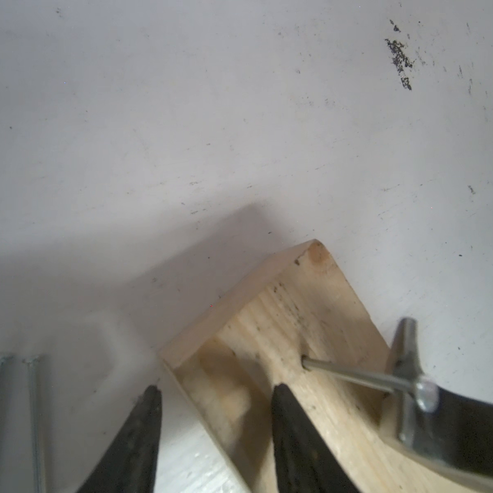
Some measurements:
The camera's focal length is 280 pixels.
Question for the scene: gripper goes 0.034 m ahead in its facing direction — is the wooden block at 293,310 still beyond it? Return JSON.
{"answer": false}
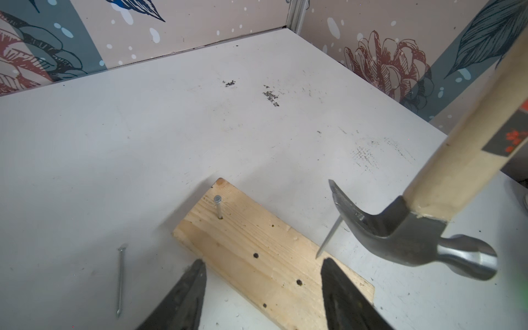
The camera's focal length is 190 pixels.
Question for the scene: gripper goes 0.03 m ahead in its facing direction — is the wooden block at 259,253 still beyond it? Return JSON.
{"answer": true}
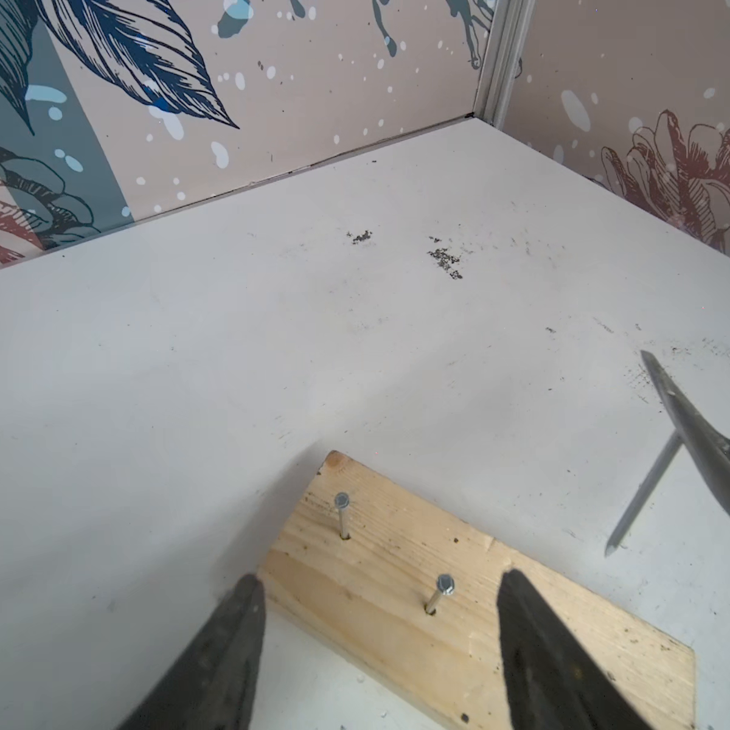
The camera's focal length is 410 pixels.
Question for the scene: gripper goes 0.085 m ahead in its facing direction — is the nail at 446,584 still beyond it? Return JSON.
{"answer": false}
